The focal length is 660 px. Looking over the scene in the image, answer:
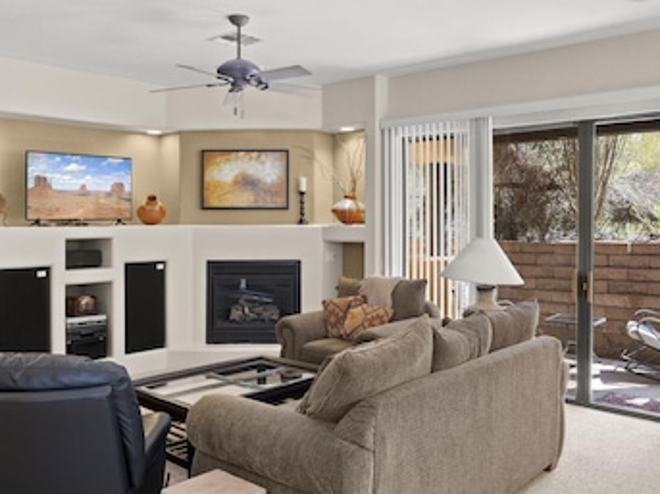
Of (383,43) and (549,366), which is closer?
(549,366)

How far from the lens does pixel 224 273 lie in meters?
6.49

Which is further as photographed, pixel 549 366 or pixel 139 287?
pixel 139 287

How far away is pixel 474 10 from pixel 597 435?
112 inches

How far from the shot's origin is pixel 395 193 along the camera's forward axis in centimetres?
605

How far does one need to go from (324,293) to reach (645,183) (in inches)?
116

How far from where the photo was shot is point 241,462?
8.38ft

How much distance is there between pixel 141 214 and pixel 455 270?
134 inches

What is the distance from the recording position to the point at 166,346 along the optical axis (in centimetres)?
635

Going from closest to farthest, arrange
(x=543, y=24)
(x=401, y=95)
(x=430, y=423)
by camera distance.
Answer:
(x=430, y=423), (x=543, y=24), (x=401, y=95)

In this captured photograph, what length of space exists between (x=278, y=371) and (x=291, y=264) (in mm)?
2256

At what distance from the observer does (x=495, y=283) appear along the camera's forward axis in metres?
4.02

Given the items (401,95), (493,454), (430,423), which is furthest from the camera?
(401,95)

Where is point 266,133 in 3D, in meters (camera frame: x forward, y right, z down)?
(6.65, -0.65, -1.15)

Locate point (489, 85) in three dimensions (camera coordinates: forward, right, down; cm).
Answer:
(548, 128, -131)

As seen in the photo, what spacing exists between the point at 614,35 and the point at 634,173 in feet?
3.26

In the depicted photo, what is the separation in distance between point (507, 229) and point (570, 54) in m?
1.42

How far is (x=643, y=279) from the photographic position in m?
4.95

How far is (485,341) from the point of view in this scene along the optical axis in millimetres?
3147

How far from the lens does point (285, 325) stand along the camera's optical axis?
5.20 metres

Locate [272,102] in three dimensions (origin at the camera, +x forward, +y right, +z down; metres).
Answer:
(6.42, -0.57, -1.41)

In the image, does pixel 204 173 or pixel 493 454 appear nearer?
pixel 493 454

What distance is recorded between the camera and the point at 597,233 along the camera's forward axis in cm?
510
